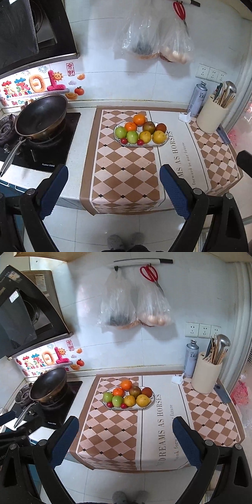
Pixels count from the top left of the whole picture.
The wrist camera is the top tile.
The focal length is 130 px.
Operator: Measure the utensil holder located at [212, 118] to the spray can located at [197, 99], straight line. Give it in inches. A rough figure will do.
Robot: 6
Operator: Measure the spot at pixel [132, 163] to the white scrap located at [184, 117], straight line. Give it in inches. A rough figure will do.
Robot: 18
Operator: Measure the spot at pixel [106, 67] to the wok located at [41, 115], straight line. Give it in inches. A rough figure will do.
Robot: 18
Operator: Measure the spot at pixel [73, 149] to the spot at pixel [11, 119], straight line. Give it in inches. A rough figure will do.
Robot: 23
